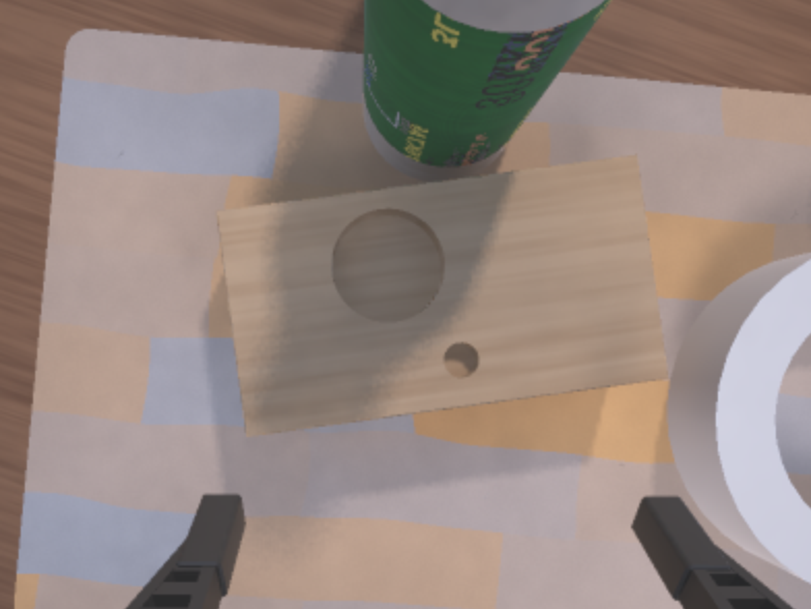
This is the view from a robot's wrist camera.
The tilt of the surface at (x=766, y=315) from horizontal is 1 deg.
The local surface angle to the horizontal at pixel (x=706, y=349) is 90 deg.
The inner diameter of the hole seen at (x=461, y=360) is 10 mm.
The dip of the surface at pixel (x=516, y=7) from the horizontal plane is 90 deg.
